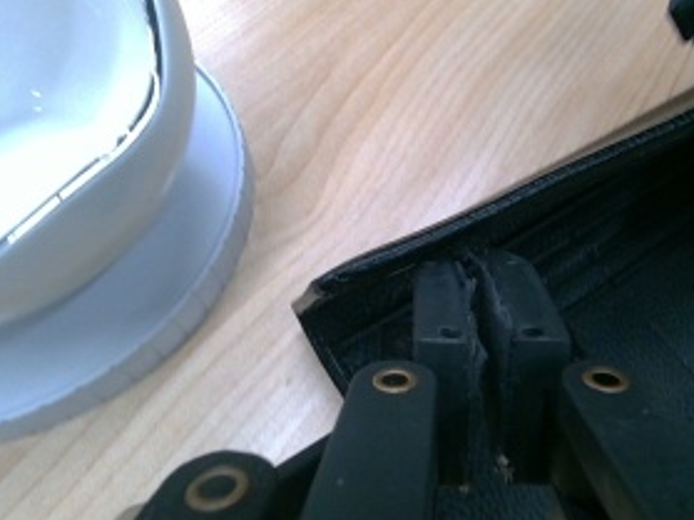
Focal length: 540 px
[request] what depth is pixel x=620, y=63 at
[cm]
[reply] Somewhere near 23.5 cm.
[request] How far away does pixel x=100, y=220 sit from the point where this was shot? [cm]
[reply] That's 13.3 cm.
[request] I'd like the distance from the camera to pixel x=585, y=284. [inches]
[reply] Somewhere near 6.9 in.
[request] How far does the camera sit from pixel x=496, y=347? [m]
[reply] Roughly 0.079 m.
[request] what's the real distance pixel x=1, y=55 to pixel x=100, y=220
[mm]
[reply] Looks like 104 mm.
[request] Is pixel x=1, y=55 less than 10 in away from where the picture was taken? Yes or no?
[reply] Yes.
